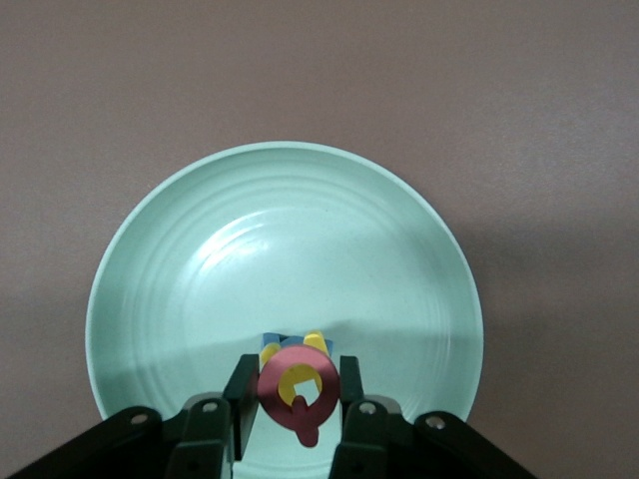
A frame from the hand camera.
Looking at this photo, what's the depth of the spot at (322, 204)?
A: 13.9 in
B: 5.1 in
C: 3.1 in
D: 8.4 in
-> D
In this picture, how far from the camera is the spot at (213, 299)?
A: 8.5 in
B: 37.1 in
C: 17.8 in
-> A
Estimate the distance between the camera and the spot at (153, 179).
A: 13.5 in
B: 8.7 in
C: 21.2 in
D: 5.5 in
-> B
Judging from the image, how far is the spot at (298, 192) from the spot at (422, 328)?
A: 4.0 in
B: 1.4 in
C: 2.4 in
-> A
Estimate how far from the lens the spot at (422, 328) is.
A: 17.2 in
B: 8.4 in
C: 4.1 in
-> B
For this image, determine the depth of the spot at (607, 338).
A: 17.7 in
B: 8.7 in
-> B
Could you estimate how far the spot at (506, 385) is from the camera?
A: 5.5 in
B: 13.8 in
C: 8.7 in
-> C
